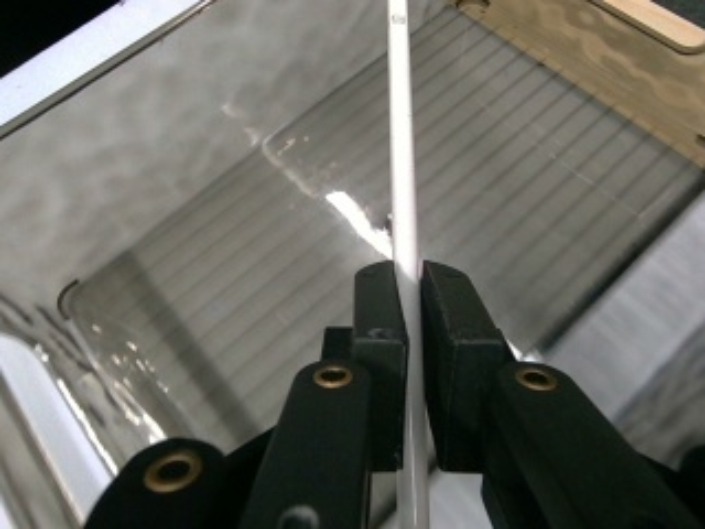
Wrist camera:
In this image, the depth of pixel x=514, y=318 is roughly 18.4 cm.
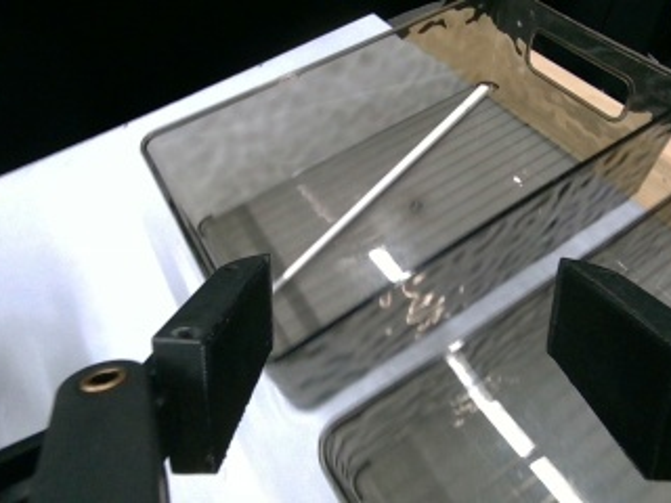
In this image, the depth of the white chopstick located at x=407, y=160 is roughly 32.0 cm.
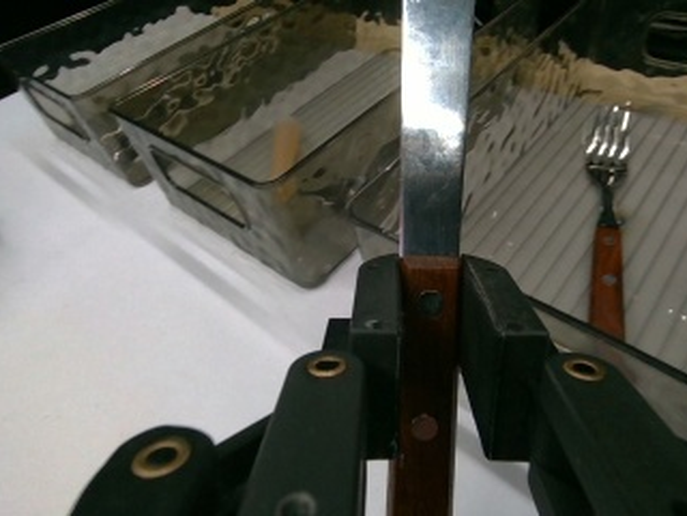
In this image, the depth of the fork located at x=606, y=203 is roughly 25.3 cm.
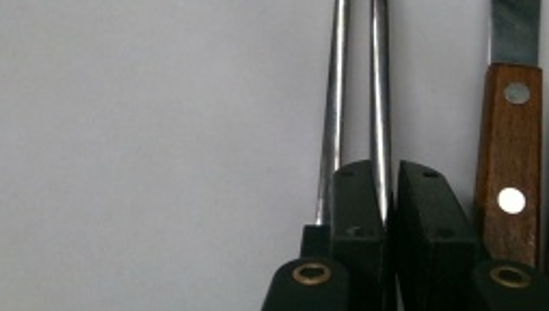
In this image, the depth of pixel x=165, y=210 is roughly 12.4 cm.
